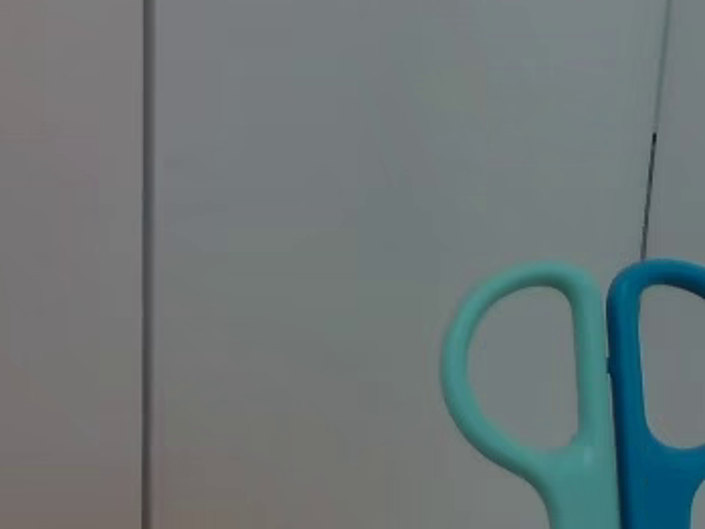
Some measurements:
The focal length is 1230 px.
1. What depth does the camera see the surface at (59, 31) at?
Approximately 29.9 centimeters.
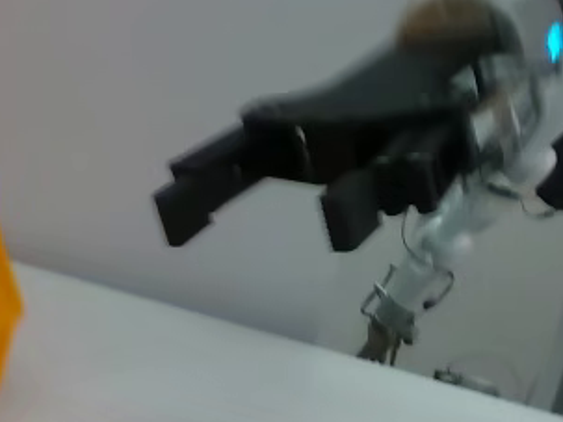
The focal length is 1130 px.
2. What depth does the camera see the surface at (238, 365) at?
Approximately 69.5 centimeters.
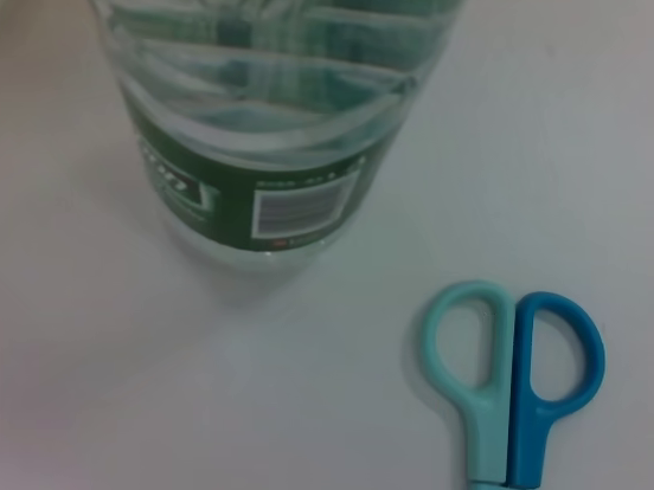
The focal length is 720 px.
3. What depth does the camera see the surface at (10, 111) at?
Approximately 21.1 centimeters.
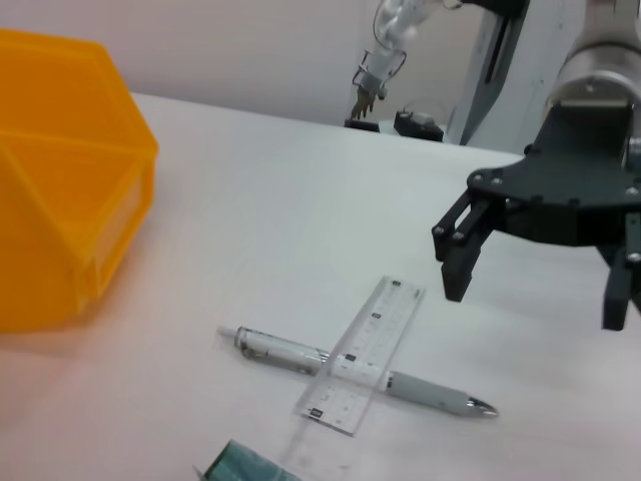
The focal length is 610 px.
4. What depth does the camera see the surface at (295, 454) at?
Approximately 27.4 centimeters.
